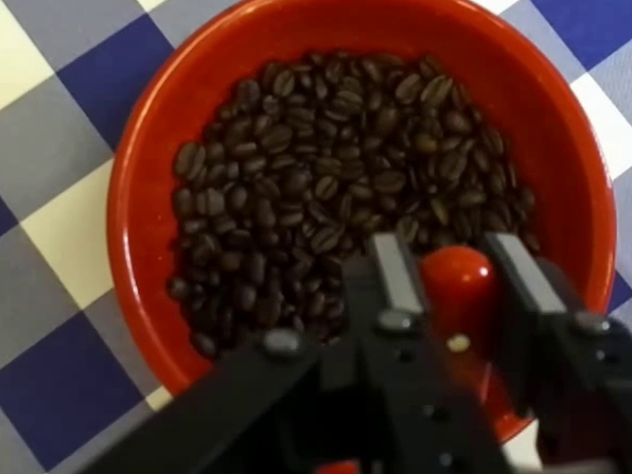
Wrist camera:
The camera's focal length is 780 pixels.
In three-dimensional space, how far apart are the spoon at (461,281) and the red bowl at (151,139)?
around 138 mm
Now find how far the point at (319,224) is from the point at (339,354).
around 169 mm
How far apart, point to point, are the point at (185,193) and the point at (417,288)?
around 154 mm
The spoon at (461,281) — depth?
around 155 mm
